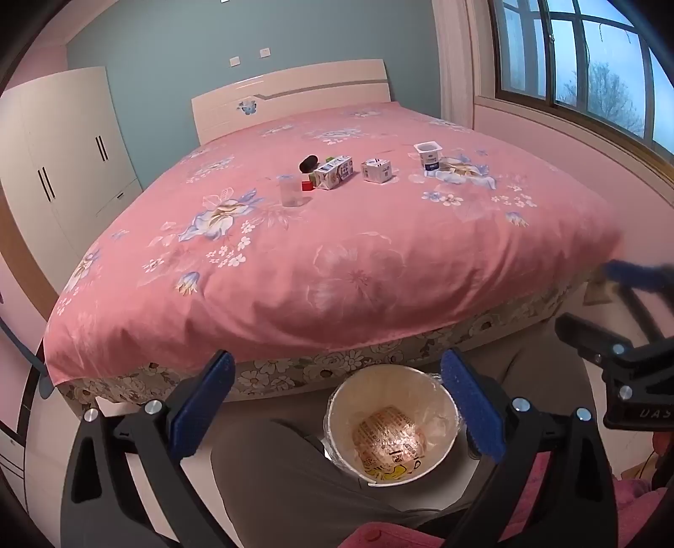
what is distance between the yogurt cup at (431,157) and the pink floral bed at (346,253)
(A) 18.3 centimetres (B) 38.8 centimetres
(B) 38.8 centimetres
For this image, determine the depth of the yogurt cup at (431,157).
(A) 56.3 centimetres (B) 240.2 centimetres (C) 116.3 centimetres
(A) 56.3 centimetres
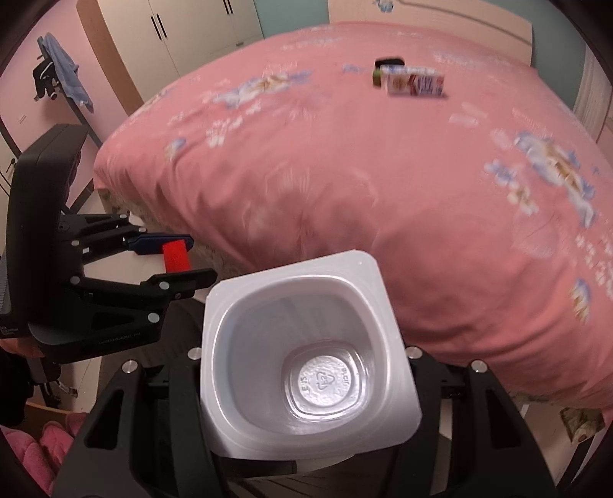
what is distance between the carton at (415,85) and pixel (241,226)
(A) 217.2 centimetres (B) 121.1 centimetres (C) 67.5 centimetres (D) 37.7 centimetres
(D) 37.7 centimetres
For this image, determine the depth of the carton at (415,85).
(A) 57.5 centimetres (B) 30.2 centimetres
(B) 30.2 centimetres
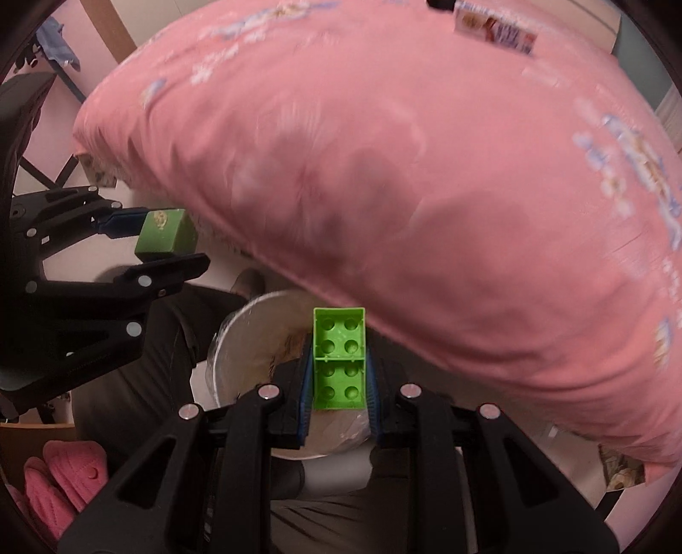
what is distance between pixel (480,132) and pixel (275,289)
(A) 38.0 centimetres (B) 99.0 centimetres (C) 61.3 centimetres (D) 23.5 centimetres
(C) 61.3 centimetres
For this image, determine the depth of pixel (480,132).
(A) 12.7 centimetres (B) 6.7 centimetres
(A) 12.7 centimetres
